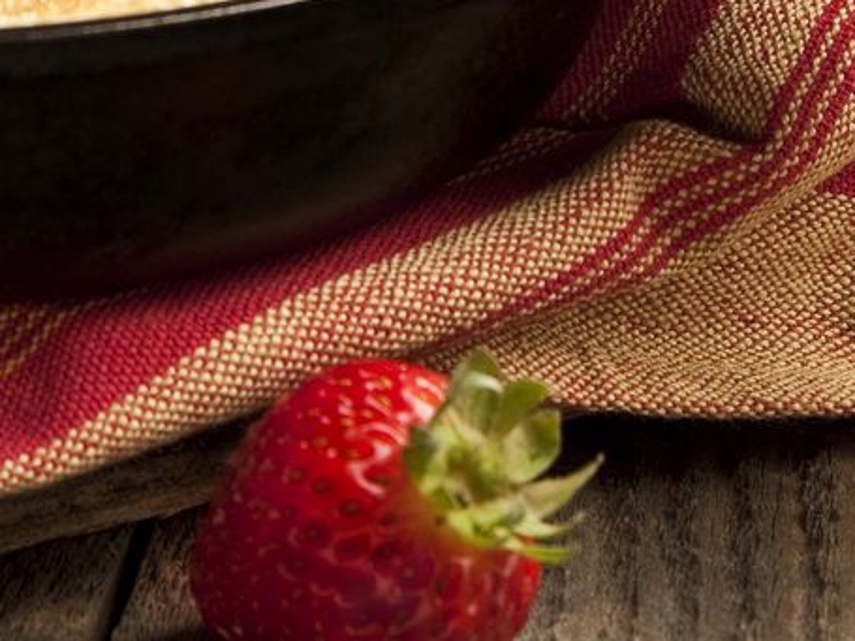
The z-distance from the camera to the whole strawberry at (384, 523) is 46.0 centimetres.
